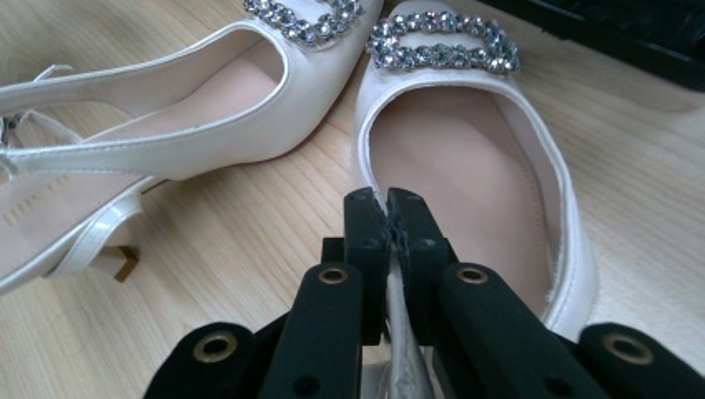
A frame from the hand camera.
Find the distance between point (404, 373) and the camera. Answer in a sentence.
Measured from the camera, point (404, 373) is 7.3 centimeters away.

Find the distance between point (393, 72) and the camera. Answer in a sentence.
Measured from the camera, point (393, 72) is 13.7 centimeters away.

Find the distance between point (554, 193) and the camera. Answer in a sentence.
Measured from the camera, point (554, 193) is 13.8 centimeters away.

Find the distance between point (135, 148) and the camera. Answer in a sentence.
Measured from the camera, point (135, 148) is 13.7 centimeters away.

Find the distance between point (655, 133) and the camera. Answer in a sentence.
Measured from the camera, point (655, 133) is 14.7 centimeters away.

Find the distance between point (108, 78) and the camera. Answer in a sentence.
Measured from the camera, point (108, 78) is 16.8 centimeters away.

